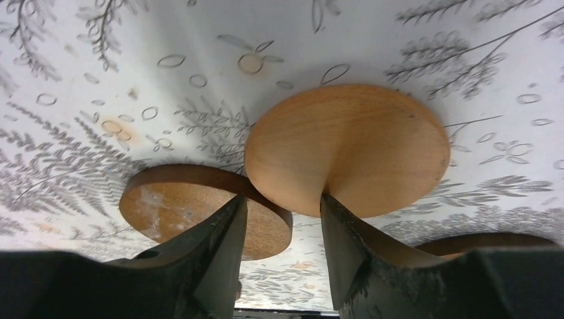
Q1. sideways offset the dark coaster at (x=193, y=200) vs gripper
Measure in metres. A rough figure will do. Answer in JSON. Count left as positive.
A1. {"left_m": 0.05}

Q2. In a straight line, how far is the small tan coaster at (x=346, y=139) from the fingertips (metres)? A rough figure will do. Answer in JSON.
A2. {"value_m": 0.05}

